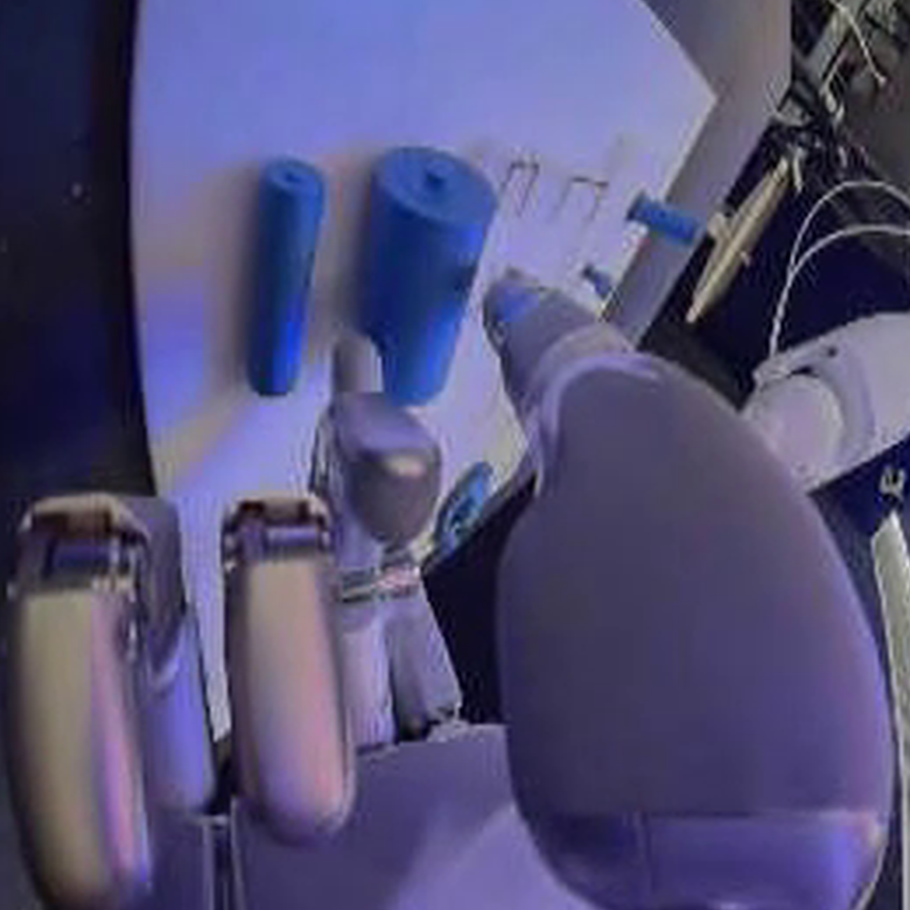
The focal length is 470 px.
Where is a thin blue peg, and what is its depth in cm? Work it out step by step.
Position in the image: (285, 271)
Opposite edges: (276, 394), (292, 163)
Apparent size = √((292 - 276)² + (394 - 163)²) = 232 px
Real size ≈ 5.0 cm
Distance = focal length · real size / apparent size = 470 · 5.0 / 232 = 10.1 cm
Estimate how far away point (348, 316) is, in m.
0.15
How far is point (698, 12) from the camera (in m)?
0.20
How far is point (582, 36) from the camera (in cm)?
14.6
